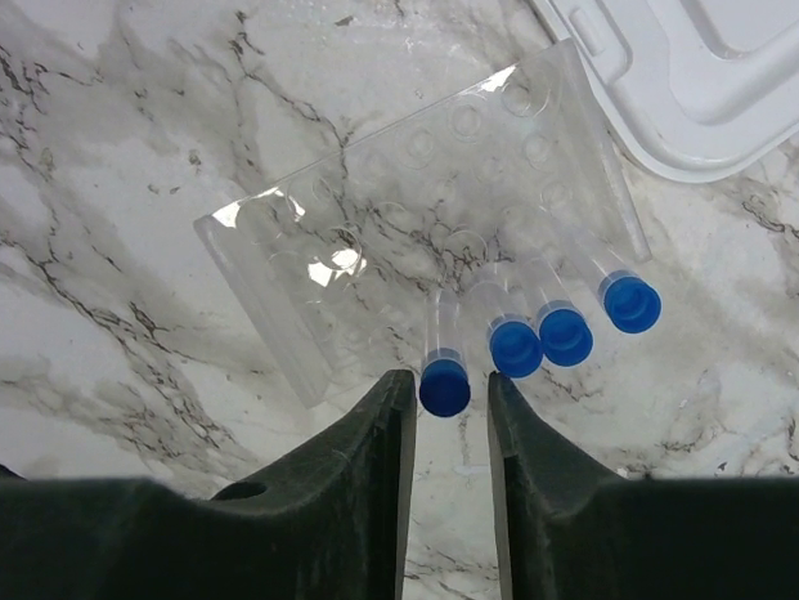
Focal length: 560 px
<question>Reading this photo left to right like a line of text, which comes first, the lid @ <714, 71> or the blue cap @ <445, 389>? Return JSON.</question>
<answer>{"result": "the blue cap"}</answer>
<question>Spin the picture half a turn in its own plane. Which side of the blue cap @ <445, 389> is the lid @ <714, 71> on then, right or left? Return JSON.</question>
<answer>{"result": "left"}</answer>
